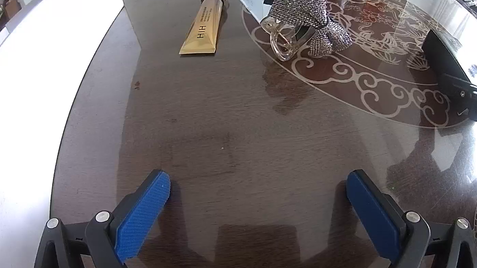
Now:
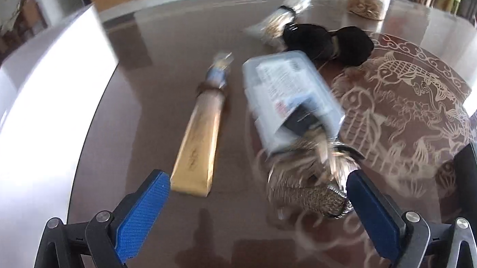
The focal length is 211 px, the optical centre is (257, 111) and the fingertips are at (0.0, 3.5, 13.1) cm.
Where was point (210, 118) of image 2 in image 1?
[214, 9]
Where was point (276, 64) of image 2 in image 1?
out of view
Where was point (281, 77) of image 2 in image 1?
out of view
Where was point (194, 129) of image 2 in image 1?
[201, 15]
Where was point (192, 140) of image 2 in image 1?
[200, 21]
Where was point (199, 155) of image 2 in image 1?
[206, 28]
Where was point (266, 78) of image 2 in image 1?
out of view
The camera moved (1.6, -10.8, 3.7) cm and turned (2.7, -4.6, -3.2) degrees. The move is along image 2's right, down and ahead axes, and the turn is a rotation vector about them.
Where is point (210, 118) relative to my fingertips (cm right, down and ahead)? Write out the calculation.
Match in image 1: (214, 9)
Lens distortion: too large to triangulate
Depth ≈ 17.7 cm
Right of the camera = (x − centre x) × depth ÷ focal length = (210 − 257) × 17.7 ÷ 211 = -3.9 cm
Down from the camera = (y − centre y) × depth ÷ focal length = (118 − 111) × 17.7 ÷ 211 = 0.6 cm
Offset = (right, down, depth) − fingertips = (-3.9, 0.6, 17.7) − (0.0, 3.5, 13.1) = (-3.9, -2.9, 4.6) cm
Between the fingers? no
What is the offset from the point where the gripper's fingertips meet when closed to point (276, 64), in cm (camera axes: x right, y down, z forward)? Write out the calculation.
Match in image 1: out of view, so can't triangulate
Depth ≈ 18.7 cm
Right of the camera ≈ 1.8 cm
Down from the camera ≈ -4.3 cm
Offset = (right, down, depth) − fingertips = (1.8, -4.3, 18.7) − (0.0, 3.5, 13.1) = (1.8, -7.8, 5.6) cm
Between the fingers? no
